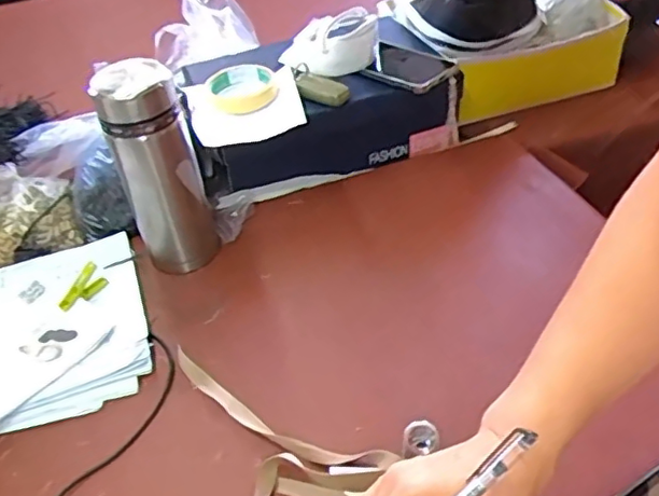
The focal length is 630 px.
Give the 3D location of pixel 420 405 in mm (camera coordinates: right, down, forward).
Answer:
(81, 140, 562)

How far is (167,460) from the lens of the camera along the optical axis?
549 millimetres

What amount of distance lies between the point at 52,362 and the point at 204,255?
0.634ft

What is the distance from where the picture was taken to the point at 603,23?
0.890 m

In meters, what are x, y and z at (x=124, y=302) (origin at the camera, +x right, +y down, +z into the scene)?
(-0.218, 0.058, 0.675)

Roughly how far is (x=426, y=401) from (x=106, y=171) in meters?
0.473

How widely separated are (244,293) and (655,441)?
41.0 cm

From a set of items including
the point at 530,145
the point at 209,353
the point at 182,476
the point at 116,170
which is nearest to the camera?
the point at 182,476

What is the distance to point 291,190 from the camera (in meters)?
0.804

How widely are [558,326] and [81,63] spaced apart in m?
1.387

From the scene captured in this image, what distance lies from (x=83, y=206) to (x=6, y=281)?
12.5cm

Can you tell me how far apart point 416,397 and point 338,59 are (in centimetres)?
42.5

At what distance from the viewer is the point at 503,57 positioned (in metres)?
0.838

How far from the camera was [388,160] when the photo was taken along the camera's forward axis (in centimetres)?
83.6

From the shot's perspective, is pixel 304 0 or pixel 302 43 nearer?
pixel 302 43

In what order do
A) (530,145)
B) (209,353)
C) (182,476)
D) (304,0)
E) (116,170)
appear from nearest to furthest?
(182,476)
(209,353)
(116,170)
(530,145)
(304,0)

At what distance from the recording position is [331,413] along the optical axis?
0.566 metres

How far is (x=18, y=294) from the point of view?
703 millimetres

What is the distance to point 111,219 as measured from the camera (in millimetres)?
773

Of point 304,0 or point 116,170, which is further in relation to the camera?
point 304,0

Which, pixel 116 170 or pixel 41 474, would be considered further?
pixel 116 170

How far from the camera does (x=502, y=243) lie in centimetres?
70.8

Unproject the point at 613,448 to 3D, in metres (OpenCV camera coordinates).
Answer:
(0.234, 0.165, 0.523)
